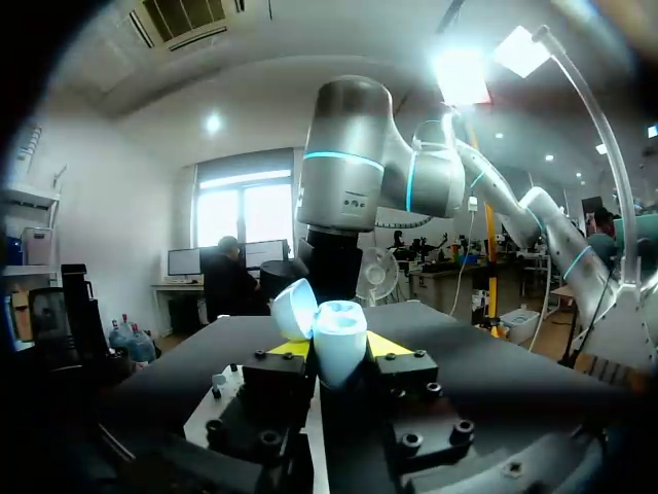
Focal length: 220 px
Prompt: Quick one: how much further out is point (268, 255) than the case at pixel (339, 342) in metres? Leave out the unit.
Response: 2.33

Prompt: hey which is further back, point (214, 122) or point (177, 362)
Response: point (214, 122)

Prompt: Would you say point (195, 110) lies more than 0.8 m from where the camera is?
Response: yes

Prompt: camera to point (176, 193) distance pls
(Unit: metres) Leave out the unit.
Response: 2.55

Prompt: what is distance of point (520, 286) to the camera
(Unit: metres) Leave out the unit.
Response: 1.55

